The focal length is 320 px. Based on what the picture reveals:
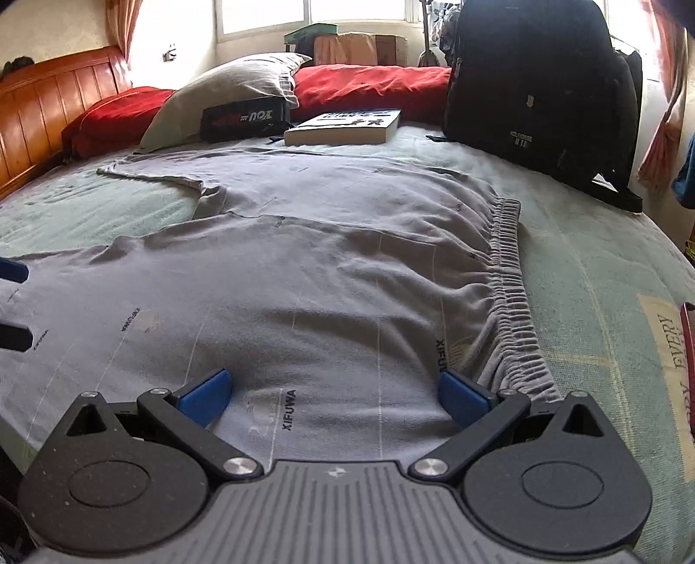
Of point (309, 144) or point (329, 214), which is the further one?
point (309, 144)

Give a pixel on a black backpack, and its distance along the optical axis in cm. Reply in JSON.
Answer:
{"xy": [539, 87], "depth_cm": 37.6}

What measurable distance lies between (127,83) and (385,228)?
190.7 cm

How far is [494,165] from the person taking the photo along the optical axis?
0.42m

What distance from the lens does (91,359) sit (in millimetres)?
146

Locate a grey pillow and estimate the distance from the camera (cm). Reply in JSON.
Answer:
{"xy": [230, 91], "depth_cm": 62.0}

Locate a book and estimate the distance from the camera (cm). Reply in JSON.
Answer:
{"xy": [348, 124], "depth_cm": 53.0}

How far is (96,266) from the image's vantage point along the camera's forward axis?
22.4 cm

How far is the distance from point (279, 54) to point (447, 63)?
107.4cm

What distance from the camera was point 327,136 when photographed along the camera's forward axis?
501 mm

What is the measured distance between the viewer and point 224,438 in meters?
0.12

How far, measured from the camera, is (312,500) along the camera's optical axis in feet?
0.16

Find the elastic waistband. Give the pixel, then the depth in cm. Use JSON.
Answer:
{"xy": [508, 278], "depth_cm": 18.2}

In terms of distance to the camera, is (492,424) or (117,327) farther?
(117,327)

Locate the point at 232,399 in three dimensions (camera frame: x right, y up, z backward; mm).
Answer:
(-47, -45, -135)

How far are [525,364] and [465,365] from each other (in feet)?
0.10

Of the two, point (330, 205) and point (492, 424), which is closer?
point (492, 424)

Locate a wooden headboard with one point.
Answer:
[48, 113]

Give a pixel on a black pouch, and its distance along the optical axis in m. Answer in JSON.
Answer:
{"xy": [243, 119], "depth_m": 0.598}

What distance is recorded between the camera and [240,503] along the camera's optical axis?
0.150 feet

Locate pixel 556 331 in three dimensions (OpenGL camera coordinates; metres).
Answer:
(0.130, -0.019, -0.161)

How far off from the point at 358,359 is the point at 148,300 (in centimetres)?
13.6

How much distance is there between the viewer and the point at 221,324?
0.542 ft
